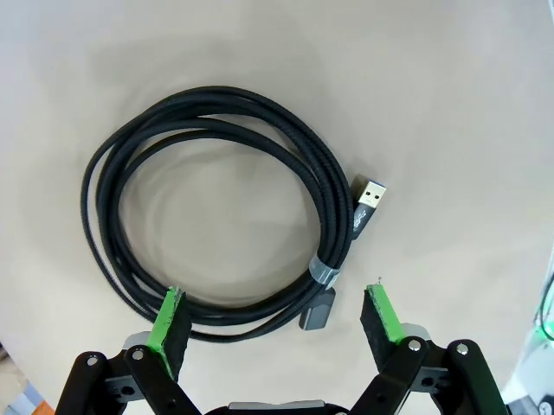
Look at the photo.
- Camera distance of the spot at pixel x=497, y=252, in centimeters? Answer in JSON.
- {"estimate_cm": 17.2}
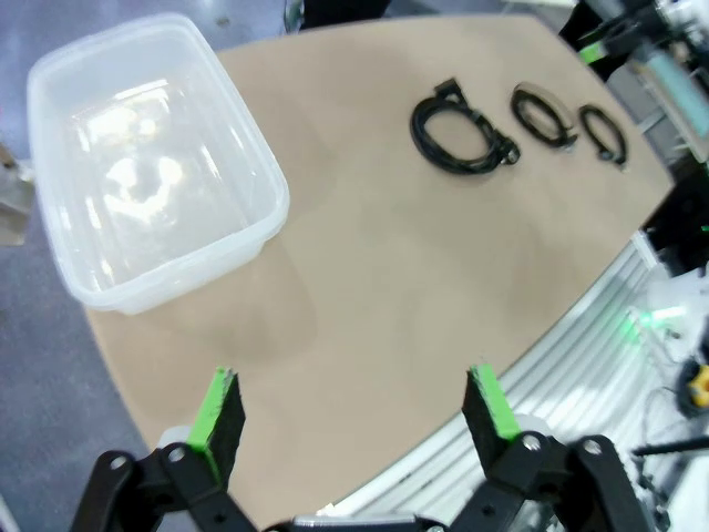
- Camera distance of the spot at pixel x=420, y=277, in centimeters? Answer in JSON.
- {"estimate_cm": 47.8}
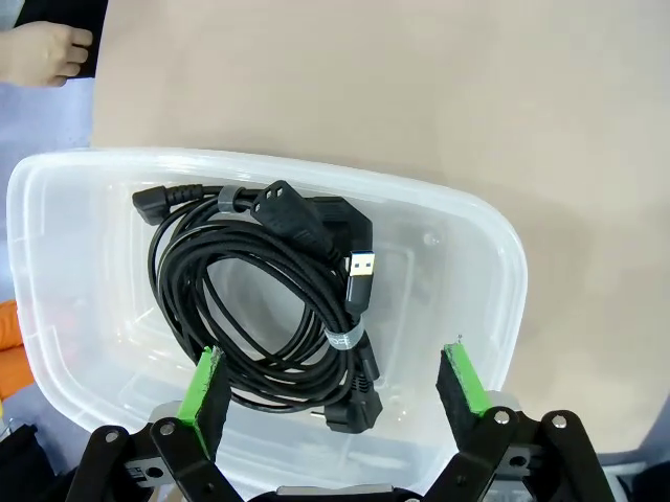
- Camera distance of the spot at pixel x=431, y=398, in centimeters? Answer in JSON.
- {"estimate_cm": 29.4}
